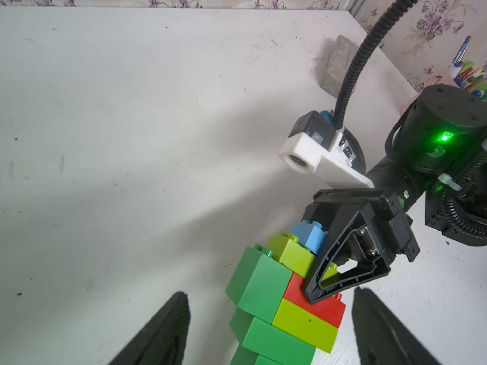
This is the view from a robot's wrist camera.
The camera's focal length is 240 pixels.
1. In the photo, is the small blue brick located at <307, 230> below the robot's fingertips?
no
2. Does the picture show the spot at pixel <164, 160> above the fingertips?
yes
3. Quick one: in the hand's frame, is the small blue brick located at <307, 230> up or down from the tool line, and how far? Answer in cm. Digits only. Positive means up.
-4.7
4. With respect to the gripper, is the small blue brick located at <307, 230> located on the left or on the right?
right
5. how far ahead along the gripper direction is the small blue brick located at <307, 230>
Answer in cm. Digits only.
9.4
